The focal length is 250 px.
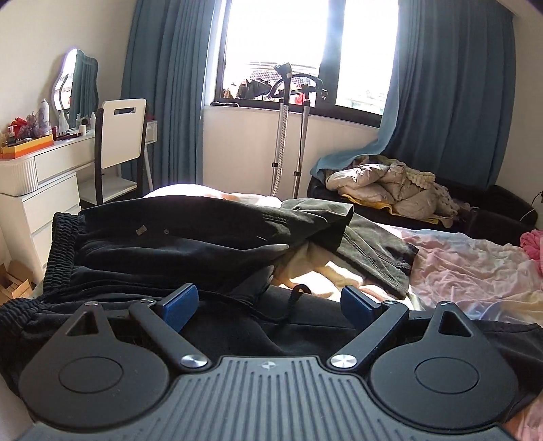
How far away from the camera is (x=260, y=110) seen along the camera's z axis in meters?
1.584

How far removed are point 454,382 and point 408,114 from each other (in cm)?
177.8

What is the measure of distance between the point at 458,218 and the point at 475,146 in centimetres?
70.9

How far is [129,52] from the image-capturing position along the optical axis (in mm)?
1358

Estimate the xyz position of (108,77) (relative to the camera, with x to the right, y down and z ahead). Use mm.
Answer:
(-1136, -1057, 1305)

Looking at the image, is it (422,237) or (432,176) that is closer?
(422,237)

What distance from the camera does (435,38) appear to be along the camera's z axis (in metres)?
1.081

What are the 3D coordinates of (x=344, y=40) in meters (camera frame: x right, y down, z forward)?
(0.552, -1.343, 1.410)

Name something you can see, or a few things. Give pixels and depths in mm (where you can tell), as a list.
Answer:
- grey-green denim garment [376,251]: 526 mm
- garment steamer stand [281,129]: 1383 mm
- dresser [40,190]
- white chair [122,135]: 1063 mm
- elastic waistband [61,251]: 284 mm
- drawstring [295,298]

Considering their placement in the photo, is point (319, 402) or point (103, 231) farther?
point (103, 231)

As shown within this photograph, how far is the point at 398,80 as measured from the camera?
4.196 ft

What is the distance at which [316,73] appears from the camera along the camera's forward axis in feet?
5.186

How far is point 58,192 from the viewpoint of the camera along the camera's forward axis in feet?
2.674

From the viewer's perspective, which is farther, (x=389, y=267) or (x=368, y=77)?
(x=368, y=77)

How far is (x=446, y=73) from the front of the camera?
46.68 inches

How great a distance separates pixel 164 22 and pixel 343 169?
5.396 ft

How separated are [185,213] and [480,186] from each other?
2.183 meters

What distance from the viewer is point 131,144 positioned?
1.152 meters
